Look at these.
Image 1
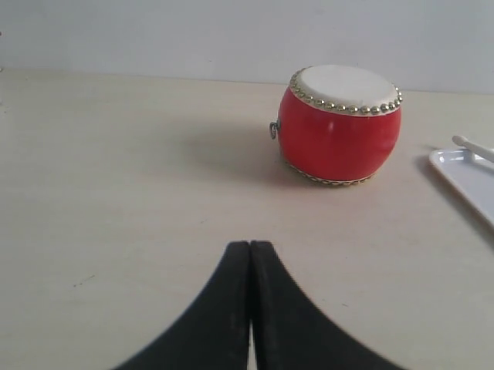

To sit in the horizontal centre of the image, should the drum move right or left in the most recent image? left
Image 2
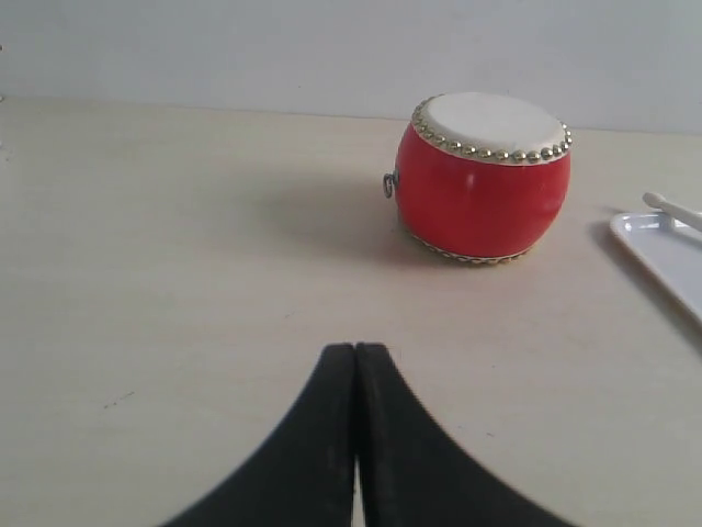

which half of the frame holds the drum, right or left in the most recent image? right
